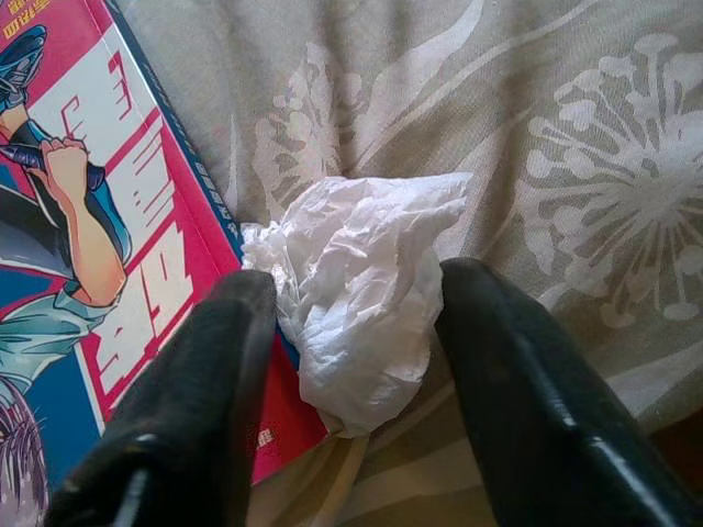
- the crumpled tissue at pixel column 358, row 286 depth value: 9.4 cm
- point column 277, row 399 range from camera: 10.4 cm
- point column 118, row 251 depth (from camera): 12.6 cm
- spatial distance point column 681, row 154 to the crumpled tissue at pixel column 358, row 286: 9.8 cm
- point column 681, row 154/point column 457, row 373 closer to camera: point column 457, row 373
- more remote of point column 130, row 97 and point column 425, row 327: point column 130, row 97
- point column 310, row 34 observed depth: 14.3 cm
